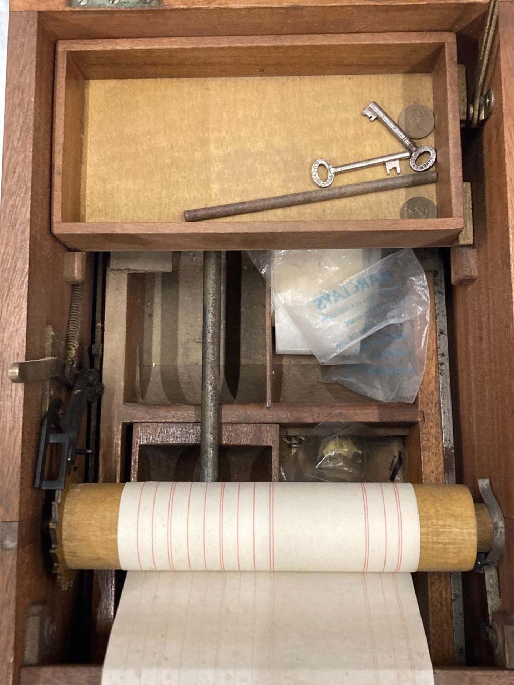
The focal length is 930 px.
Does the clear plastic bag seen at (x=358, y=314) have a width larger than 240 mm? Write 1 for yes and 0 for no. 0
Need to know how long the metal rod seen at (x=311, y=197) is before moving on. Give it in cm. Roughly 17 cm
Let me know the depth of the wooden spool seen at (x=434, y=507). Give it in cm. Roughly 56 cm
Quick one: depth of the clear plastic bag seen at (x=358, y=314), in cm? Roughly 67 cm
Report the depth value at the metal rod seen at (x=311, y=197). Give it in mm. Roughly 601 mm
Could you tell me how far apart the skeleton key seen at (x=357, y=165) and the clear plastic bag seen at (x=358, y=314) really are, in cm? Roughly 12 cm
